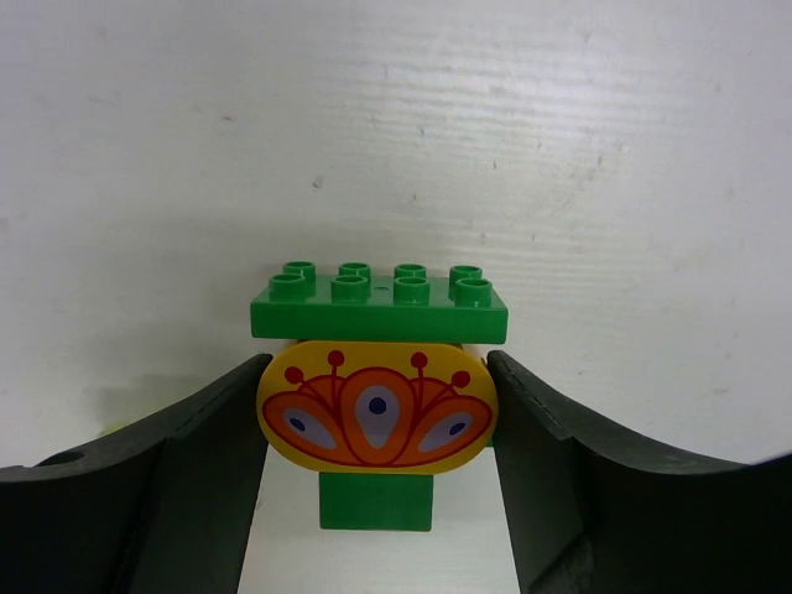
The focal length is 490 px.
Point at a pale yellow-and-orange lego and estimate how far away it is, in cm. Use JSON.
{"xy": [344, 407], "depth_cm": 12.3}
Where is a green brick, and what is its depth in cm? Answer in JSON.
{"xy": [355, 501], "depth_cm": 13.6}
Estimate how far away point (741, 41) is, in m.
0.16
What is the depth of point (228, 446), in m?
0.11
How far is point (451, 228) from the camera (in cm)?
17.0
